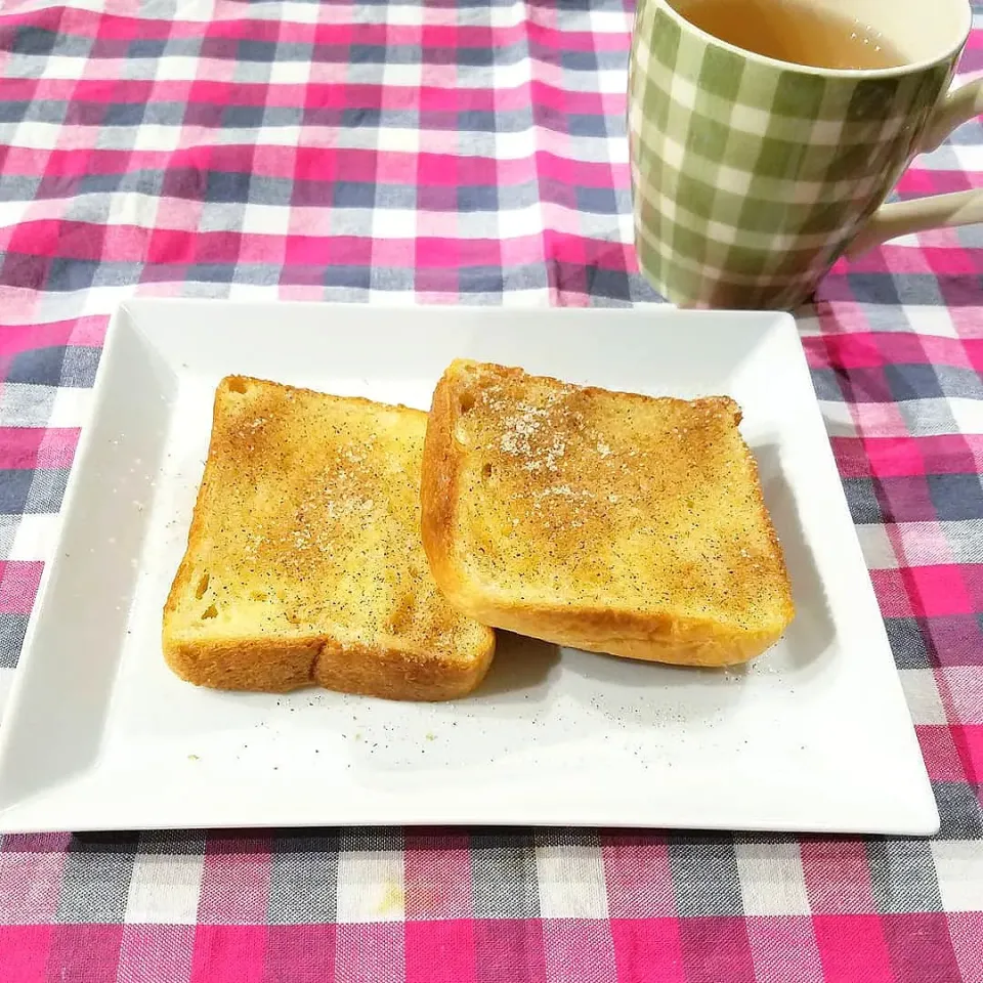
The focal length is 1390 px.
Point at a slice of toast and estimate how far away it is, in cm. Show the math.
Position in the image: (600, 517)
Edges: (428, 443), (791, 603)
Apparent size = sqrt((791 - 428)^2 + (603 - 443)^2) = 397 px
Actual size ≈ 11.5 cm
Distance from the camera = focal length * actual size / apparent size = 1390 * 11.5 / 397 = 40.3 cm
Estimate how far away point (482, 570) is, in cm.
38.7
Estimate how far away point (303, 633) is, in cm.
38.0
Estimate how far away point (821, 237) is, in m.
0.452
